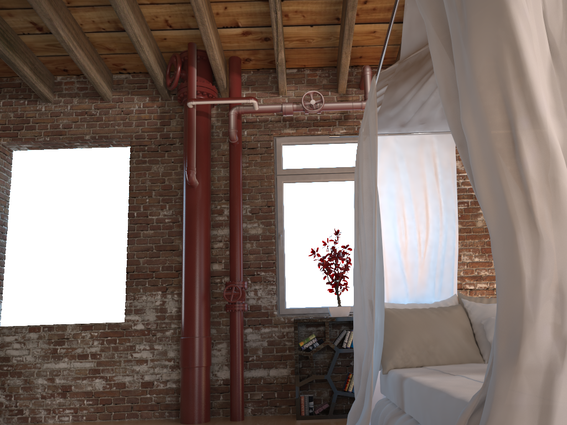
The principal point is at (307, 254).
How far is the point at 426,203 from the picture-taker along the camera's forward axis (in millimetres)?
3385

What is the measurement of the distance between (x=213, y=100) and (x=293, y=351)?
2361 millimetres

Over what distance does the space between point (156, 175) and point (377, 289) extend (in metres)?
2.95

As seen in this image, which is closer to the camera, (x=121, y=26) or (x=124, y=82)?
(x=121, y=26)

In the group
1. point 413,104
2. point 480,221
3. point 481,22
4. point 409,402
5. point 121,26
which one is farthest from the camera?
point 480,221

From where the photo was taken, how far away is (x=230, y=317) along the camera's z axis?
4314 millimetres

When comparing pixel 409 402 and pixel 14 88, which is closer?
pixel 409 402

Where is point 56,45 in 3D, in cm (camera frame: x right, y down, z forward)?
(-230, -192, 446)

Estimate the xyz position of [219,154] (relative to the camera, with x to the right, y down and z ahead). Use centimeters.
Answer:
(-87, -98, 480)

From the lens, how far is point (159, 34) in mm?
4371

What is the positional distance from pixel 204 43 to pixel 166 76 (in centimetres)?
80

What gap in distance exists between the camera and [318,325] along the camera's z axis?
4.53 m

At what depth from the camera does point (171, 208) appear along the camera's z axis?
471cm

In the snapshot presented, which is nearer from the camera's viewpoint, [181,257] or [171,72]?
[181,257]

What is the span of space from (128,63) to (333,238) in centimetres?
263

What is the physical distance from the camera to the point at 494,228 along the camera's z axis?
1.21 meters

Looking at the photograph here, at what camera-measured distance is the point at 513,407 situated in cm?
103

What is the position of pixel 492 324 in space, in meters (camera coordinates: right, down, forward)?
(1.09, 0.41, 2.89)

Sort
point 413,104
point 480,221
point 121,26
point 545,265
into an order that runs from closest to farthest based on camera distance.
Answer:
point 545,265, point 413,104, point 121,26, point 480,221

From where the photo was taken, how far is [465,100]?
4.24 feet

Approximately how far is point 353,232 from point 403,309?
174cm

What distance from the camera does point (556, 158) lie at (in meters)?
1.07

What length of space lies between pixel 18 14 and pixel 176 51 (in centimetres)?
130
